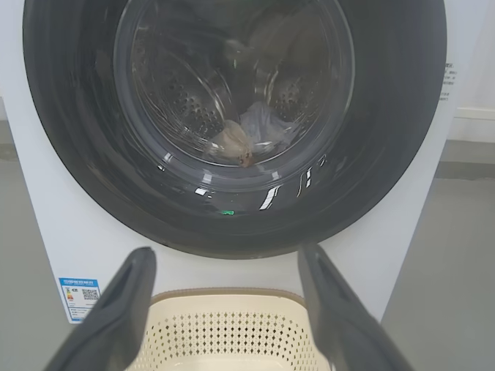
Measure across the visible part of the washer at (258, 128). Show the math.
Real span ~ 57.1 cm
Opposite edges: (11, 128), (447, 128)
Span in the image = 447 - 11 = 436 px
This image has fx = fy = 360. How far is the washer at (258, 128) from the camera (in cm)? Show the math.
Distance from the camera = focal length * real span / span in the image = 360 * 57.1 / 436 = 47.1 cm
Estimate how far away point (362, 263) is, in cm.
56.5
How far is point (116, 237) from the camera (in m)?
0.54
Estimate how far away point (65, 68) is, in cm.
40.4
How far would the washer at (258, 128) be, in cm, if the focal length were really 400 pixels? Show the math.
Distance from the camera = focal length * real span / span in the image = 400 * 57.1 / 436 = 52.4 cm
